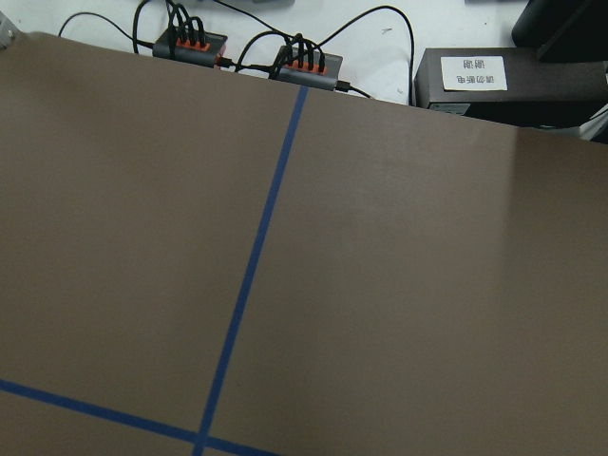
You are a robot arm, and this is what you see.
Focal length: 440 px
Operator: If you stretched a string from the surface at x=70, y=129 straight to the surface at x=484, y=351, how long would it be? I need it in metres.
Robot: My estimate is 0.517 m.
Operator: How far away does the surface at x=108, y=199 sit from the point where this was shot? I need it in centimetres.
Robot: It's about 49.0 cm away.
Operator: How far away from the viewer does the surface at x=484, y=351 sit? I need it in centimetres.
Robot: It's about 44.0 cm away.
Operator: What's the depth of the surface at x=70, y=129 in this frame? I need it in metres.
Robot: Roughly 0.513 m from the viewpoint.
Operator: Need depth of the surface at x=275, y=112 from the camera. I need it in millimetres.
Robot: Looks like 513 mm.
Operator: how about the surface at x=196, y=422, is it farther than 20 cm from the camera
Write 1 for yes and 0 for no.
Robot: 1
